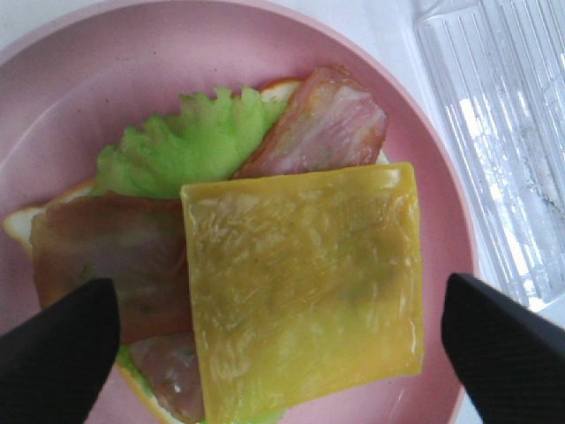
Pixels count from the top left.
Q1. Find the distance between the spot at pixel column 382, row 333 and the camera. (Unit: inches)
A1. 6.2 in

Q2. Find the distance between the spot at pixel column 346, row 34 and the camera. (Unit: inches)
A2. 8.4 in

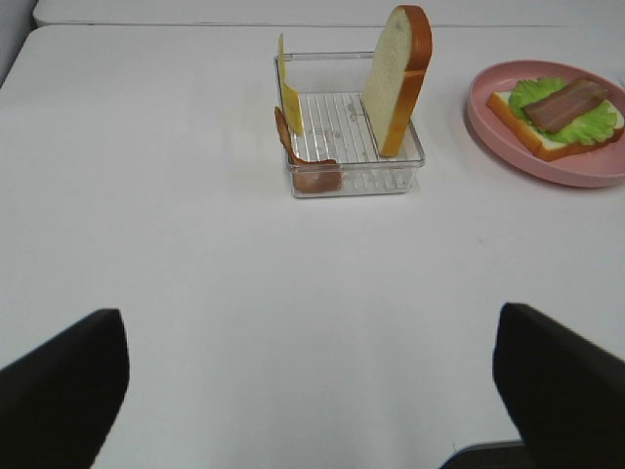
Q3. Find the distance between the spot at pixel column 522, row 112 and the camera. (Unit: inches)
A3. 21.8 in

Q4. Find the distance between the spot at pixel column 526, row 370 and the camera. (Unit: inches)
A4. 4.2 in

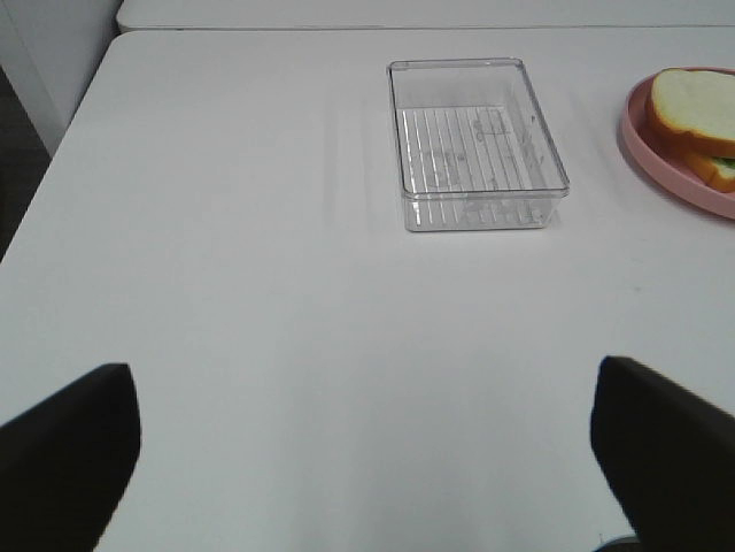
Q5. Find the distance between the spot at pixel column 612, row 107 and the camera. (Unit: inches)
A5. 23.5 in

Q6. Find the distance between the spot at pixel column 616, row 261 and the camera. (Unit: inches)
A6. 18.2 in

